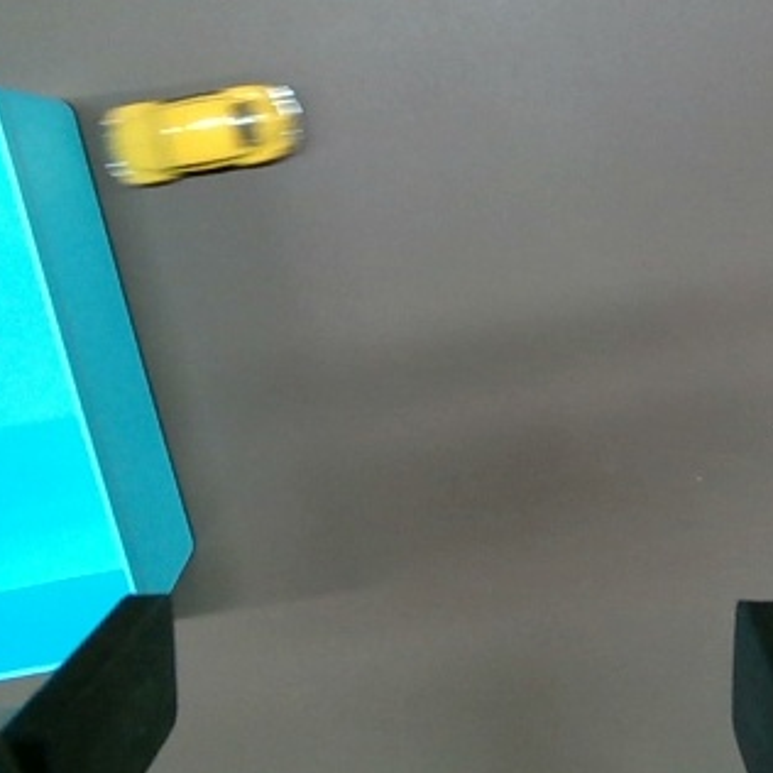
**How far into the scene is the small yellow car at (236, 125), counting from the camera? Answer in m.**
0.548

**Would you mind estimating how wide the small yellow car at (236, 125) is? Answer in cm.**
4.2

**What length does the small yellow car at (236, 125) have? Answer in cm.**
11.5

